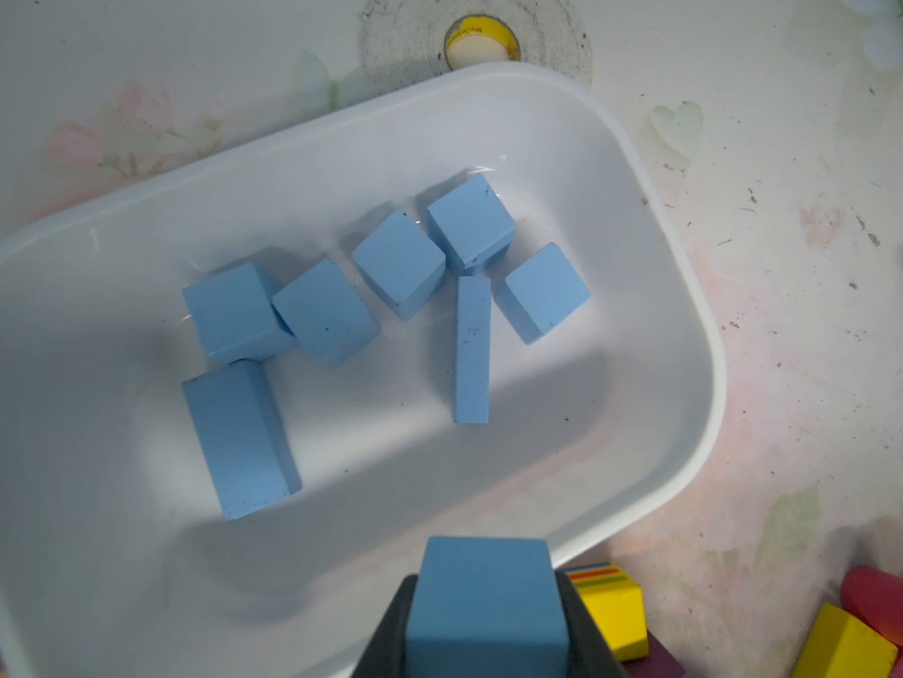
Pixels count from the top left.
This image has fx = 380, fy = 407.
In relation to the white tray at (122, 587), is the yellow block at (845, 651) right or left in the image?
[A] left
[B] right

[B]

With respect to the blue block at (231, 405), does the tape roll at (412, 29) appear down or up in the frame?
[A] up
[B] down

[A]

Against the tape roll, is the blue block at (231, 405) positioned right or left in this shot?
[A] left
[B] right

[A]

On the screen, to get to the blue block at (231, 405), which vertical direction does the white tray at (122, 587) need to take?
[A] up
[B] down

[A]

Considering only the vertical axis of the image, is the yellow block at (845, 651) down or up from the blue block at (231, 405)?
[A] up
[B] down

[B]

